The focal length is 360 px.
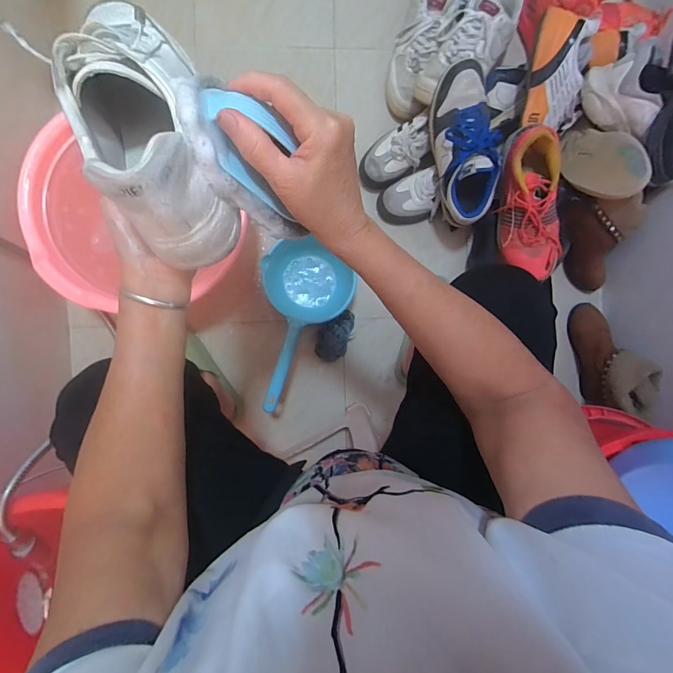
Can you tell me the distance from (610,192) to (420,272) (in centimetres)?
60.6

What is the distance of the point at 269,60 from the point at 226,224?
0.742 meters

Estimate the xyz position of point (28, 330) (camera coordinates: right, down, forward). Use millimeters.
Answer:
(-578, -11, 666)

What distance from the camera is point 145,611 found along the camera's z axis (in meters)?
0.232

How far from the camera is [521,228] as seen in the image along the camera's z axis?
0.695 metres

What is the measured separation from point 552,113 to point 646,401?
0.617 meters

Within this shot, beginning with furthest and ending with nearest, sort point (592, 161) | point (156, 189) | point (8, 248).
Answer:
point (592, 161)
point (8, 248)
point (156, 189)

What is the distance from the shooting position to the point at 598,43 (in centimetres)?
69.5

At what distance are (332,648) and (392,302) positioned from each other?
0.782ft

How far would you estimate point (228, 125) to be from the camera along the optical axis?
0.761ft

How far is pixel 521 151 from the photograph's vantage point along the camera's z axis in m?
0.643

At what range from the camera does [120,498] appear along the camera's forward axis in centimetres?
27.6

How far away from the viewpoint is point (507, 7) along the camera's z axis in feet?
2.346

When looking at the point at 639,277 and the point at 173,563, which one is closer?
the point at 173,563

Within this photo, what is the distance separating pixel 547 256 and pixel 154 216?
2.367 feet

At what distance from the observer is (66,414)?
1.171 ft

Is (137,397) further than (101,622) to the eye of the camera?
Yes

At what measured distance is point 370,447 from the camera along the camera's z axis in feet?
2.011

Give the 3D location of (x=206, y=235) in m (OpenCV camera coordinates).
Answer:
(-0.093, -0.073, 0.256)

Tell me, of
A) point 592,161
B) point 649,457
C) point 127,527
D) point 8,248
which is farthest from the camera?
point 592,161

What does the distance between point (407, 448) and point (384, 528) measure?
0.239 metres

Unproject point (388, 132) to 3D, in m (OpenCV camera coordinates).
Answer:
(0.114, -0.451, 0.784)

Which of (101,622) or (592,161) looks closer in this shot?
(101,622)
